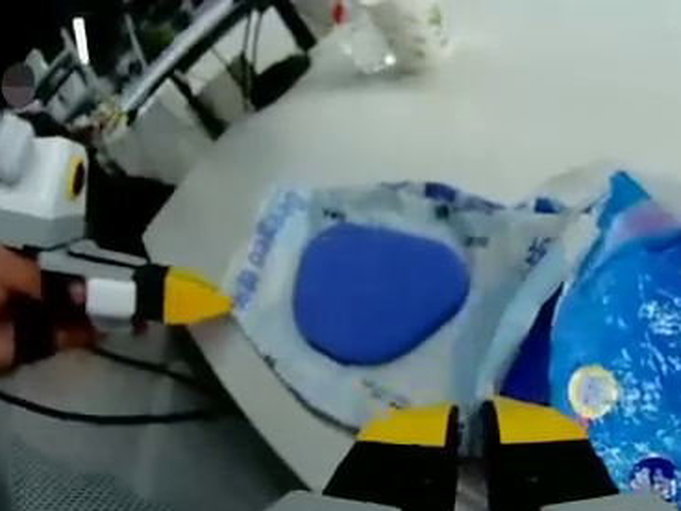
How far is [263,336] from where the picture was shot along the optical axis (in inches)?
8.89

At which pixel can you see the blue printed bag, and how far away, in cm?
(635, 339), 11.2 cm

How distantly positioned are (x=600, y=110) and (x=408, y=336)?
0.17m

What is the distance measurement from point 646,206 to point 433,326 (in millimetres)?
108

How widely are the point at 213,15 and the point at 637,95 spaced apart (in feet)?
1.56

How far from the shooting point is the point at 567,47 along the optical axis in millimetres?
232

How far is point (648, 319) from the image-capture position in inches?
4.40

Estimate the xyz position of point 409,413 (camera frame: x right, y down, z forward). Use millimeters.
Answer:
(16, 42, 98)

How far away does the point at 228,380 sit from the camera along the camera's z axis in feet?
0.77

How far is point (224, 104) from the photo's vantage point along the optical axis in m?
1.67

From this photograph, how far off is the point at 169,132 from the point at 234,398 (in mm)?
1578

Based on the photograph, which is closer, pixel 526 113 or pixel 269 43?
pixel 526 113

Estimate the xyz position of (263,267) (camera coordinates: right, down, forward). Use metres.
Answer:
(-0.051, 0.008, 0.255)

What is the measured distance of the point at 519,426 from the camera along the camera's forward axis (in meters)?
0.08

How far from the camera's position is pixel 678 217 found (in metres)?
0.12

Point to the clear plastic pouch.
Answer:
(383, 300)

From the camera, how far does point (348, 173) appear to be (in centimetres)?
28.2

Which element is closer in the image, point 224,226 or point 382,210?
point 382,210
